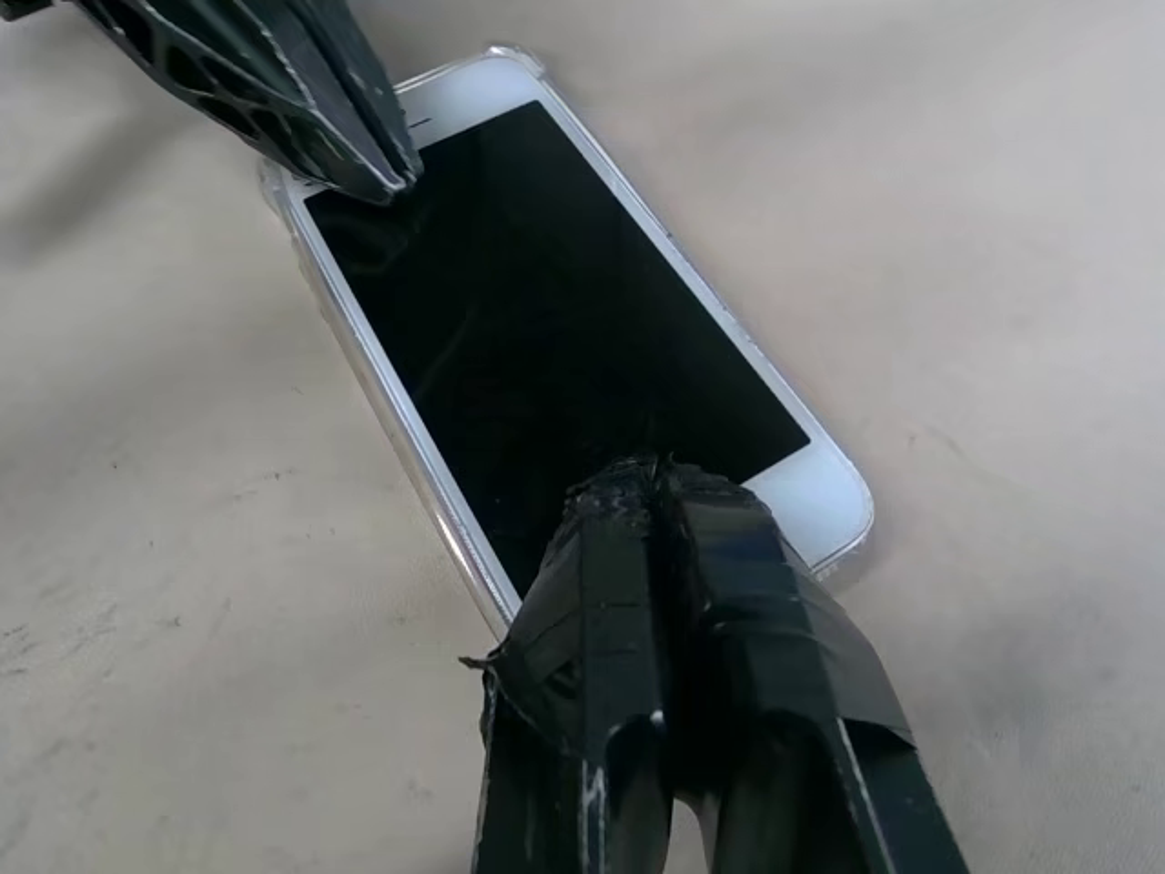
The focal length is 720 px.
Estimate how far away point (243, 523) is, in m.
0.121
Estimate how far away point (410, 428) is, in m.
0.119
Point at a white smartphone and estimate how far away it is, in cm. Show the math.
Location: (532, 335)
Edge pixels: (397, 447), (705, 283)
Size in pixels = √((705 − 397)² + (447 − 283)²) = 349 px
Real size ≈ 6.2 cm
Depth = focal length × real size ÷ size in pixels = 720 × 6.2 ÷ 349 = 12.8 cm
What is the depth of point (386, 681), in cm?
11.1
